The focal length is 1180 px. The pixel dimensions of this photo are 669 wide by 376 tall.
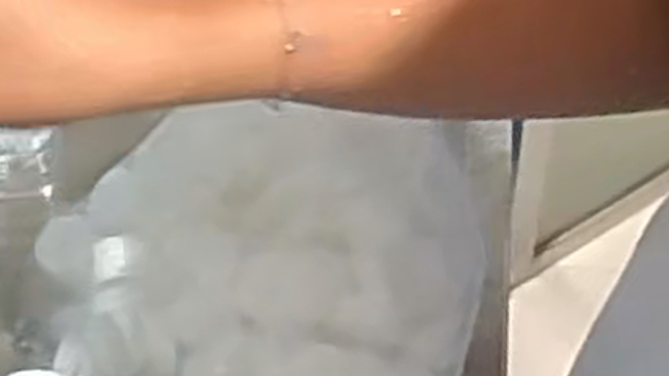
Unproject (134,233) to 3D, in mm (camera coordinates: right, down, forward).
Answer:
(-90, 21, 533)

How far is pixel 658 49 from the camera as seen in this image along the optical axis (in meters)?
0.46

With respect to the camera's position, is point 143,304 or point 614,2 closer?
point 614,2

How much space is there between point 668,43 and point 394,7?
118 mm

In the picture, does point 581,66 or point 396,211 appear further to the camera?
point 396,211

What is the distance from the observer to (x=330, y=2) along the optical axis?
40.4 cm

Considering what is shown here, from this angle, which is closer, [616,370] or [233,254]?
[616,370]

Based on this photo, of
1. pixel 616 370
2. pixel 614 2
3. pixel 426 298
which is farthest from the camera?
pixel 426 298

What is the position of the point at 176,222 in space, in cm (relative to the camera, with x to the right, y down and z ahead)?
(-7.1, 1.5, 52.9)

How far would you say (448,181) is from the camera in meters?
0.52

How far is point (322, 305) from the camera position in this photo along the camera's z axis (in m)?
0.50

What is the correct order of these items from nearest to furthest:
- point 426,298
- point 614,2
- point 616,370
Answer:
1. point 616,370
2. point 614,2
3. point 426,298

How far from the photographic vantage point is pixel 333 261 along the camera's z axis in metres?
0.50

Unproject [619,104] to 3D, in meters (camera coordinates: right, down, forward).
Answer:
(0.113, -0.033, 0.467)

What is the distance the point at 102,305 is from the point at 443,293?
0.15 m

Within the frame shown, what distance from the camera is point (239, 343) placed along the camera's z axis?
0.51 meters

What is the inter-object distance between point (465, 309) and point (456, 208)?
0.04 metres

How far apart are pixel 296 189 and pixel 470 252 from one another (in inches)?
3.19

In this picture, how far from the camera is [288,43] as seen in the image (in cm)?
39.4

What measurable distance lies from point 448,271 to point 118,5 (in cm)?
20.1

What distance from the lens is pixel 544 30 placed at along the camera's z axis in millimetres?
442

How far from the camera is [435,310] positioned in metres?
0.50

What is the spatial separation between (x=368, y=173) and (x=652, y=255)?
18.2 cm
